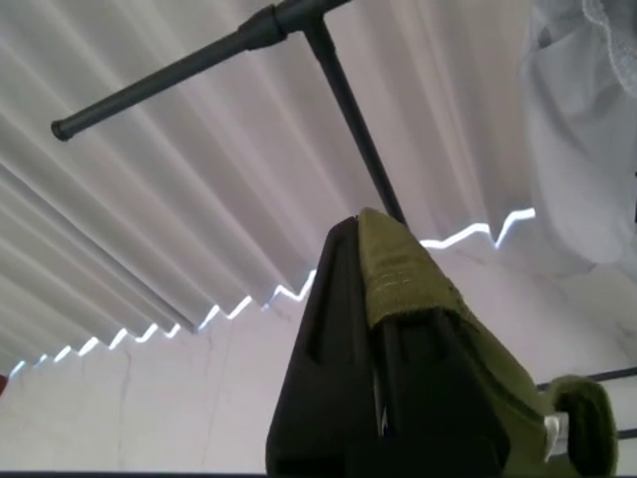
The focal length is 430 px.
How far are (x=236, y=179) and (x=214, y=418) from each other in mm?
838

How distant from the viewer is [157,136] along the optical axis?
4.225 feet

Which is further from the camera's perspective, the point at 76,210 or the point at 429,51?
the point at 76,210

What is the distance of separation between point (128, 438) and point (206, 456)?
381 mm

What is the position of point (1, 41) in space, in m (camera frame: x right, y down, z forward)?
(-0.801, -0.500, 1.081)

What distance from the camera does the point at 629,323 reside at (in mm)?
1122

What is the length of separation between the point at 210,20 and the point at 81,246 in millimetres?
960

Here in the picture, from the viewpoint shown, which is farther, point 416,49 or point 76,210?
point 76,210

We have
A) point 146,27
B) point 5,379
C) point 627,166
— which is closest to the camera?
point 627,166

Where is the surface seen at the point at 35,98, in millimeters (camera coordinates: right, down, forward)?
(-788, -390, 1189)

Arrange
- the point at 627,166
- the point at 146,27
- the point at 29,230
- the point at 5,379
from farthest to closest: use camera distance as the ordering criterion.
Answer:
1. the point at 5,379
2. the point at 29,230
3. the point at 146,27
4. the point at 627,166

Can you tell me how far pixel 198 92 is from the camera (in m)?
1.210

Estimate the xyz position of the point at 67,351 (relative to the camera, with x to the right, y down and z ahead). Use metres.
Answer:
(-1.217, 0.543, 2.068)

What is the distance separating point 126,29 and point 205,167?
443mm

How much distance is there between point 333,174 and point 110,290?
1.051 metres

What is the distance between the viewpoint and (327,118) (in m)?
1.269

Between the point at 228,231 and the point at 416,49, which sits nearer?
the point at 416,49

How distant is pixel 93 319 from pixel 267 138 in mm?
1205

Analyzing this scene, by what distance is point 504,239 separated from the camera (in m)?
1.471

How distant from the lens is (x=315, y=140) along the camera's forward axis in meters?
1.310

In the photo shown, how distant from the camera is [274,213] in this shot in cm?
152.1

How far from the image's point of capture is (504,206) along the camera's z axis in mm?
1458

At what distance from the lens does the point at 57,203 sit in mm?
1441
